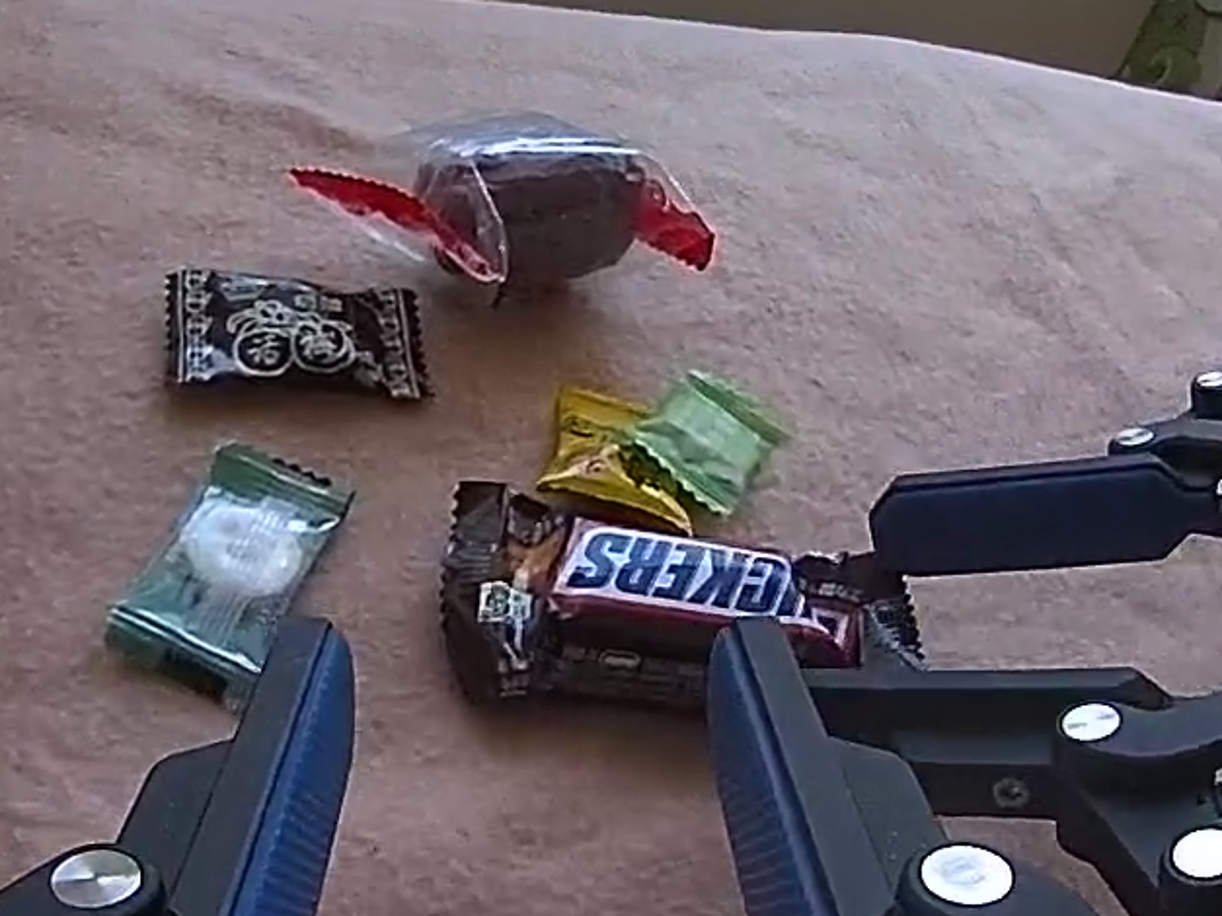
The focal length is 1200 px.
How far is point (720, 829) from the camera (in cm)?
17.2
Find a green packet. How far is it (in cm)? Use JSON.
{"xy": [205, 609], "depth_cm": 17.6}
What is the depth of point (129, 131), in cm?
26.3
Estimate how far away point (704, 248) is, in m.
0.252
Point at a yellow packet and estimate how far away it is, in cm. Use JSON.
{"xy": [595, 466], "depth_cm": 20.8}
